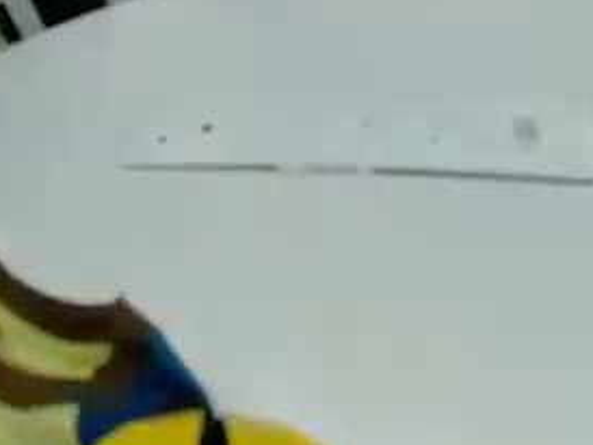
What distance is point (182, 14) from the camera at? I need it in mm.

627 mm.

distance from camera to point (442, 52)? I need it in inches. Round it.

12 in.

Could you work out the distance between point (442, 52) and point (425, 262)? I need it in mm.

203 mm.

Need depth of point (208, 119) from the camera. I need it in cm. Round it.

32 cm.

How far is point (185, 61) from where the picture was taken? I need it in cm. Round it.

45 cm.

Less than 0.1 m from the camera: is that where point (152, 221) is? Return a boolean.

False

